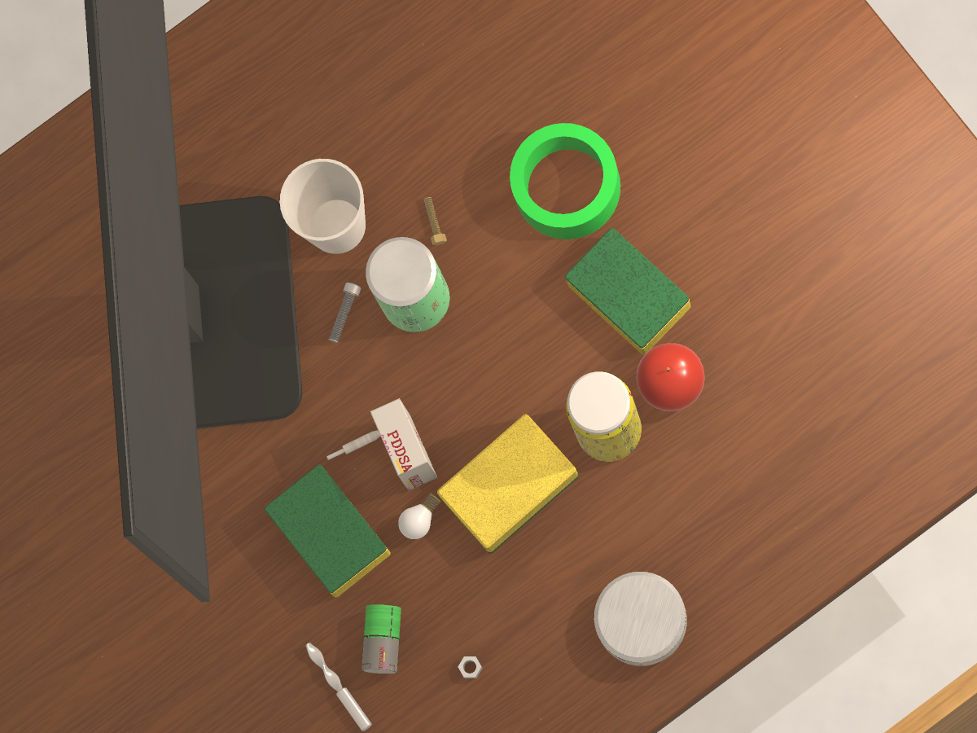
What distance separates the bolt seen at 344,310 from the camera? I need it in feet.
12 ft
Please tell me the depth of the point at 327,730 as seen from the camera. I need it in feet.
12 ft
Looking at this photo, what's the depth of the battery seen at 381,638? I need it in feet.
12 ft
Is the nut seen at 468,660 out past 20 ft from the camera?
no
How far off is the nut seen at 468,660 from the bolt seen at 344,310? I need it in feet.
1 ft
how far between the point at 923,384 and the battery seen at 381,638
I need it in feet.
2 ft
